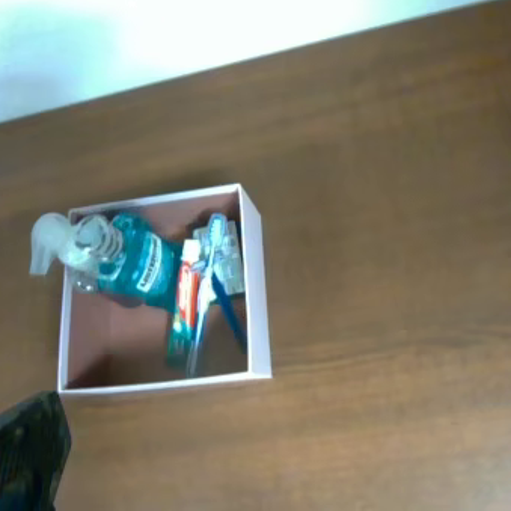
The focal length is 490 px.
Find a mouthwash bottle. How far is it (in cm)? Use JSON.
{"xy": [122, 263], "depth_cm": 44.9}
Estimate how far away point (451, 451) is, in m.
0.480
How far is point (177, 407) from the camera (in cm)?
53.5
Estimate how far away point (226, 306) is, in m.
0.540
